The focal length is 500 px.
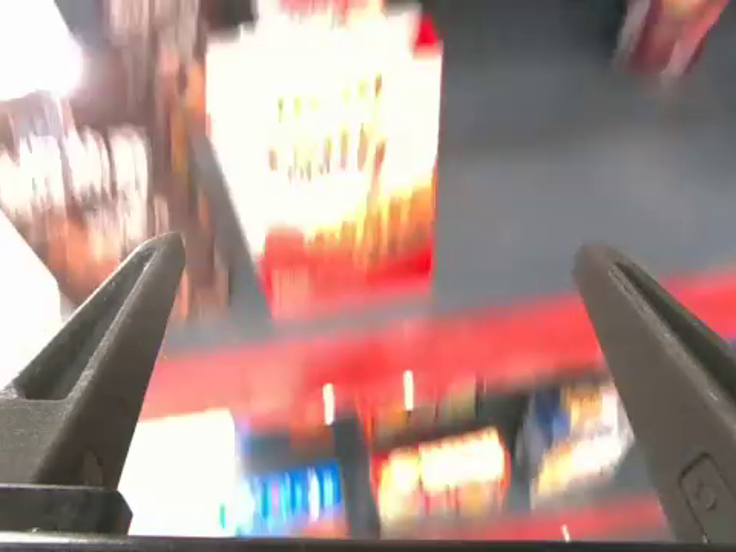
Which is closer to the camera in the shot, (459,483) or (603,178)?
(603,178)

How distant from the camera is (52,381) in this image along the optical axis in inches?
3.00

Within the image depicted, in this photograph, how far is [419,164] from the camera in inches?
9.25

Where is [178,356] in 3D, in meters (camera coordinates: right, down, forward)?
(-0.104, 0.044, 0.269)

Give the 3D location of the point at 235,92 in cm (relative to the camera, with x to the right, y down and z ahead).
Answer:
(-5.3, -7.3, 19.8)

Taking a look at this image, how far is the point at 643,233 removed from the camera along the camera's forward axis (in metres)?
0.309

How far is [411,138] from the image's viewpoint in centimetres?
22.5

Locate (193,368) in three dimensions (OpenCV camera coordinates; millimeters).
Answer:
(-94, 50, 264)

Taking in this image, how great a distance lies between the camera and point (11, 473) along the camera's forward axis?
0.060 m

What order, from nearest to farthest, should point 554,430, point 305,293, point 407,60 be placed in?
1. point 407,60
2. point 305,293
3. point 554,430

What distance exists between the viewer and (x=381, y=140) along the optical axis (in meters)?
0.223

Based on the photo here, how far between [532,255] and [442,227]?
0.057m

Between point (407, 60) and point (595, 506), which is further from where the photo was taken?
point (595, 506)

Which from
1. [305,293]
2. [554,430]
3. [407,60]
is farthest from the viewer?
[554,430]

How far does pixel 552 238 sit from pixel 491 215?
0.040 m

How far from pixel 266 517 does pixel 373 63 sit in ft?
1.517

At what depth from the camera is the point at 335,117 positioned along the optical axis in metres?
0.212

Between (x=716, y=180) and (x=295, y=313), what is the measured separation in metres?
0.285

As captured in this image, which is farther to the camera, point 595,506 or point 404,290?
point 595,506

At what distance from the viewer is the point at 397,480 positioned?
0.527 metres

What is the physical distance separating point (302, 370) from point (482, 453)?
35.1 centimetres

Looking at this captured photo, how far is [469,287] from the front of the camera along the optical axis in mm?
288

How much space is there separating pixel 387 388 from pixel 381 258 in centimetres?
7.3
